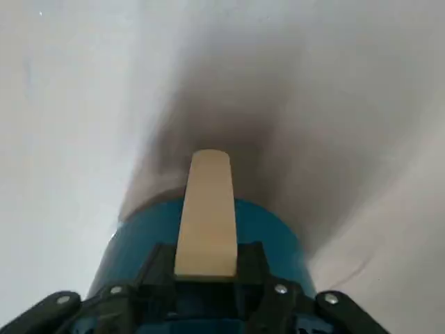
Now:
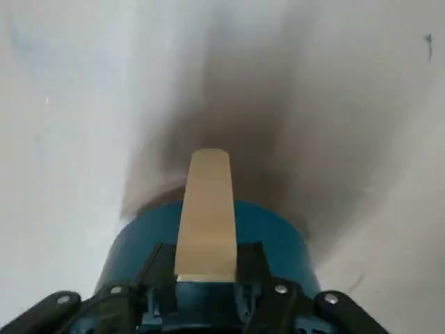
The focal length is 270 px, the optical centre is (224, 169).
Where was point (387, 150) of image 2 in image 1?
[414, 113]
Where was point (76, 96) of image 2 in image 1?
[76, 10]
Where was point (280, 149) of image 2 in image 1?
[300, 101]
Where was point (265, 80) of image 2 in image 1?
[295, 13]
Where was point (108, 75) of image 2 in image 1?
out of view
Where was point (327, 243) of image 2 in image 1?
[336, 219]
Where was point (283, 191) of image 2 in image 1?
[297, 153]
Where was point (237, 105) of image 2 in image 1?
[259, 41]
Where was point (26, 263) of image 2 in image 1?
[1, 219]
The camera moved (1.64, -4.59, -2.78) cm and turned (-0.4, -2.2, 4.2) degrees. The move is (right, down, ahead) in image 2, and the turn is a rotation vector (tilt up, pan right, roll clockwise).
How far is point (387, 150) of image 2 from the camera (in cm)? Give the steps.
Match in image 1: (414, 113)
Lens distortion: small
Corrected for the turn = (414, 113) rotated by (0.4, 2.2, -4.2) degrees = (425, 95)
Parallax in y = 95 - 150 = -55 px
Pixels from centre = 95 - 169 = -74 px
Depth = (focal length · move down - pixels from centre · move ahead) / parallax = (270 · (-4.59) - (-74) · (-2.78)) / (-55) = (-1239.3 - 205.72) / (-55) = -1445.02 / (-55) = 26.3 cm
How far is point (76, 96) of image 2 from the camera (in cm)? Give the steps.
Match in image 1: (76, 10)
Lens distortion: small
Corrected for the turn = (76, 10) rotated by (0.4, 2.2, -4.2) degrees = (78, 22)
Parallax in y = 22 - 96 = -74 px
Pixels from centre = 22 - 169 = -147 px
Depth = (focal length · move down - pixels from centre · move ahead) / parallax = (270 · (-4.59) - (-147) · (-2.78)) / (-74) = (-1239.3 - 408.66) / (-74) = -1647.96 / (-74) = 22.3 cm
